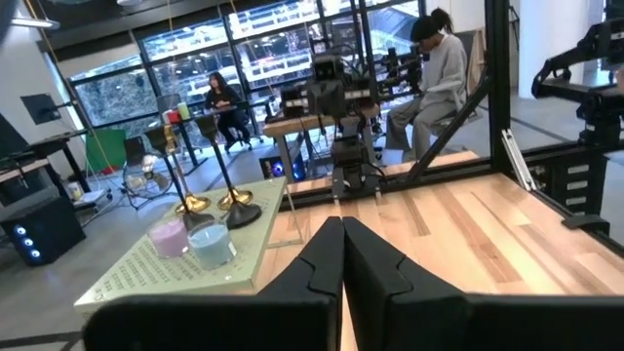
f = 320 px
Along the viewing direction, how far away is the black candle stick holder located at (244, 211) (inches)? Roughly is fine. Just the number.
19

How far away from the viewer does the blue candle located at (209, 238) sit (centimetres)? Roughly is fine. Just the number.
39

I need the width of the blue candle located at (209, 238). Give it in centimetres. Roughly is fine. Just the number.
4

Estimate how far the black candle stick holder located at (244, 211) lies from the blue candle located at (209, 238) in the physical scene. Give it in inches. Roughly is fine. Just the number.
4

